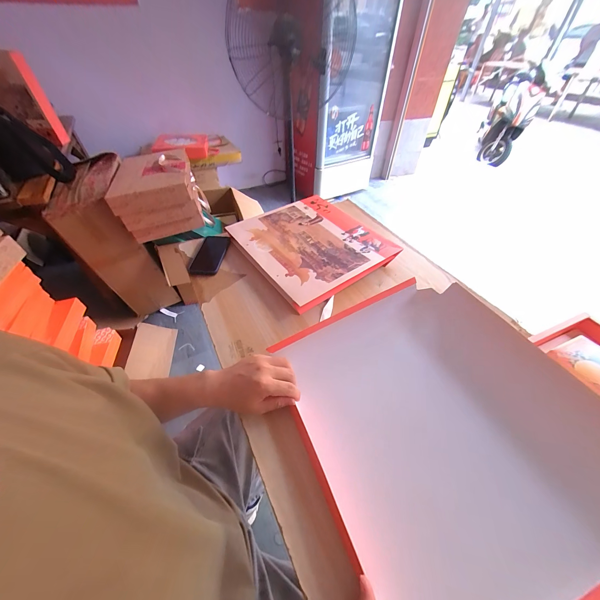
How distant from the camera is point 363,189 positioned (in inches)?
103.13

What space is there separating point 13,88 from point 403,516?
1916 millimetres

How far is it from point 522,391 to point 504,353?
59mm

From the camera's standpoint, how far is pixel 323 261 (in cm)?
68.9

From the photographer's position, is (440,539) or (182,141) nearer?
(440,539)

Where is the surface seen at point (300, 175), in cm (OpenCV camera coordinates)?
(0.2, -123.1, 259.8)

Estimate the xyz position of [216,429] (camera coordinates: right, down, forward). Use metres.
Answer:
(-0.193, 0.299, 0.604)

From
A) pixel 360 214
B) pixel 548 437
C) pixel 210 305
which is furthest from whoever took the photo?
pixel 360 214

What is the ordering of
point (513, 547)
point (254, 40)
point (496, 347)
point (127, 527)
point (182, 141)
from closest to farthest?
1. point (127, 527)
2. point (513, 547)
3. point (496, 347)
4. point (254, 40)
5. point (182, 141)

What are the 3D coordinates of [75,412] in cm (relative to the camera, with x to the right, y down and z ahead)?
(-21.6, 10.8, 25.2)

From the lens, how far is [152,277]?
1363 mm

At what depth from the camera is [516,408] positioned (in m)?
0.400

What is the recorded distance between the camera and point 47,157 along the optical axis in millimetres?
1068

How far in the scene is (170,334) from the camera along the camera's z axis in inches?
57.52

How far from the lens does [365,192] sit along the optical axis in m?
2.602

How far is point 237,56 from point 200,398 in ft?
5.590

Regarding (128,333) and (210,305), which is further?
(128,333)

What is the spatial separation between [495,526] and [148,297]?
161.4cm

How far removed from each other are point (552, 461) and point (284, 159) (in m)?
2.792

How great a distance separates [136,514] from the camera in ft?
0.830

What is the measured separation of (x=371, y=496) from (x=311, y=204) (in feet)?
2.584

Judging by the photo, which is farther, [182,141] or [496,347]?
[182,141]

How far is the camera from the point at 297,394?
1.387 feet
